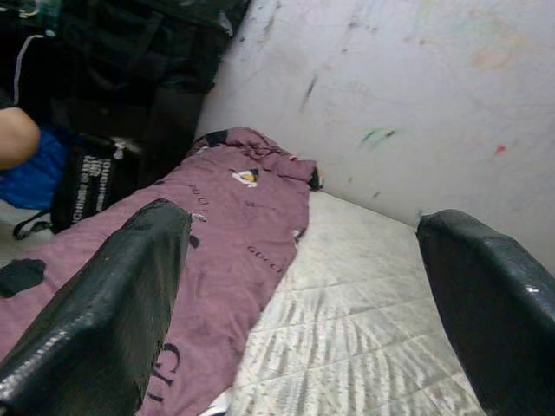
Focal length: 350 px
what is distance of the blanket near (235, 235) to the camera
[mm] 832 millimetres
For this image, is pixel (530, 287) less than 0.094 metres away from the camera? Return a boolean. true
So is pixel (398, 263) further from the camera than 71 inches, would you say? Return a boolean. false
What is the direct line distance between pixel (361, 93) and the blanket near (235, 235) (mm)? 765 millimetres
